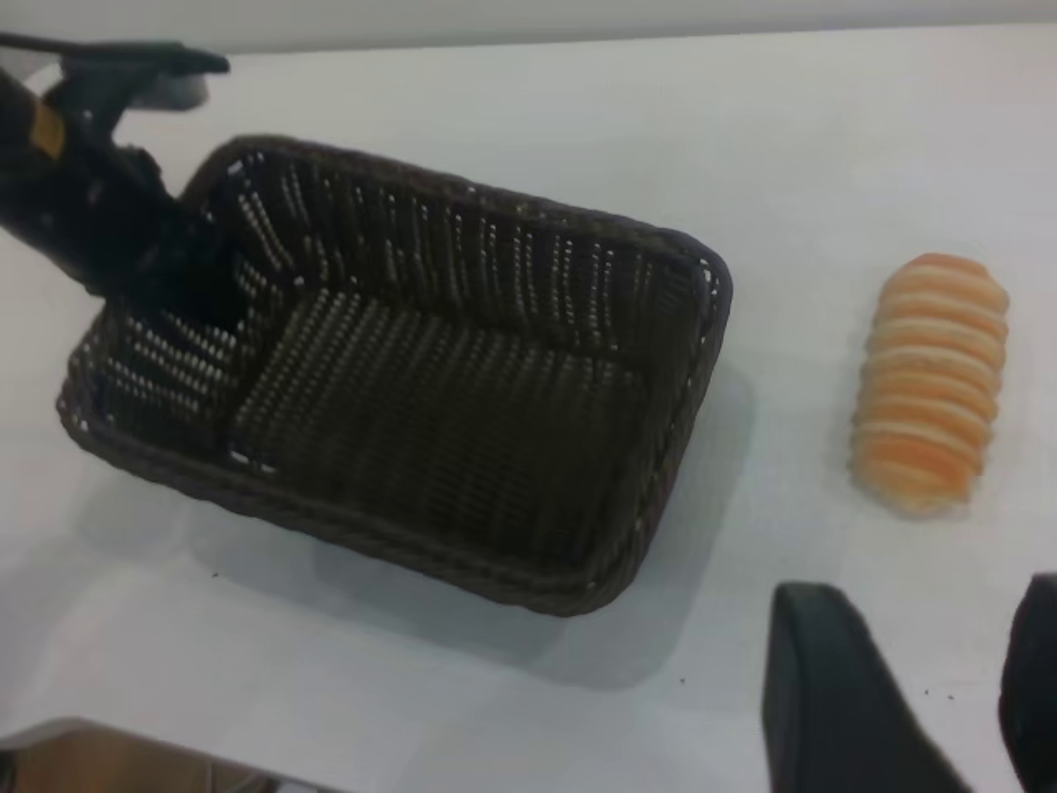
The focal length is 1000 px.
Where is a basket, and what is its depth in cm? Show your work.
Pixel: (464, 266)
Opposite edges: (331, 542), (455, 177)
Apparent size = sqrt((455 - 331)^2 + (542 - 177)^2) = 385 px
Real size ≈ 19.8 cm
Depth = focal length * real size / apparent size = 1000 * 19.8 / 385 = 51.4 cm
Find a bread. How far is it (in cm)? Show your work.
Pixel: (929, 380)
Opposite edges: (908, 512), (952, 257)
Apparent size = sqrt((952 - 908)^2 + (512 - 257)^2) = 259 px
Real size ≈ 13.6 cm
Depth = focal length * real size / apparent size = 1000 * 13.6 / 259 = 52.5 cm
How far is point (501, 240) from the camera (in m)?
0.526
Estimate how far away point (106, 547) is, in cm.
60.9
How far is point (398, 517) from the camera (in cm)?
55.3
